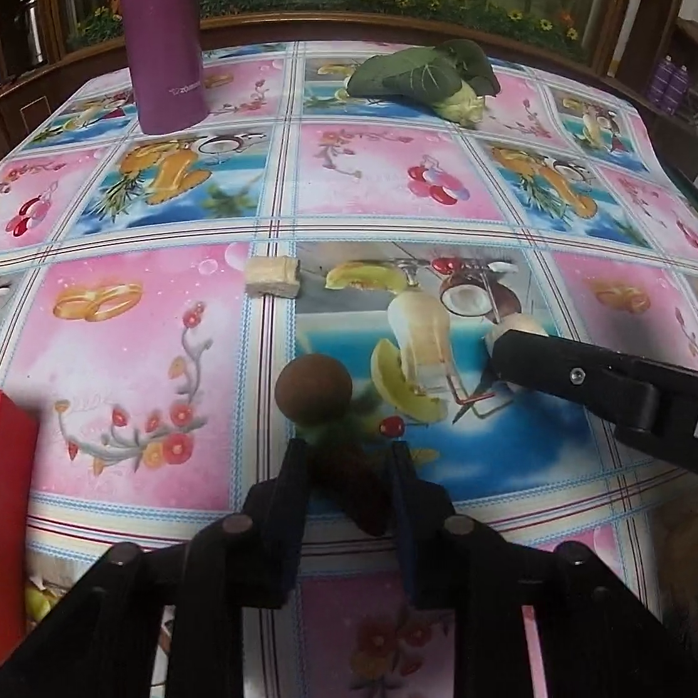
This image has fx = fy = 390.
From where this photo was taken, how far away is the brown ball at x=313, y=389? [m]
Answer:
Somewhere near 0.125 meters.
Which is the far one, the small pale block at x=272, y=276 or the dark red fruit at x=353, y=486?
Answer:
The small pale block, I'd say.
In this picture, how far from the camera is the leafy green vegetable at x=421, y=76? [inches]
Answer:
Around 10.8 inches.
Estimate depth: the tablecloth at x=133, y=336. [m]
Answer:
0.151 meters, roughly.
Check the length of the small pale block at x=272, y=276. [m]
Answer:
Estimated 0.023 meters.
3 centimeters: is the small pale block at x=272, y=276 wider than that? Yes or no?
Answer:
no
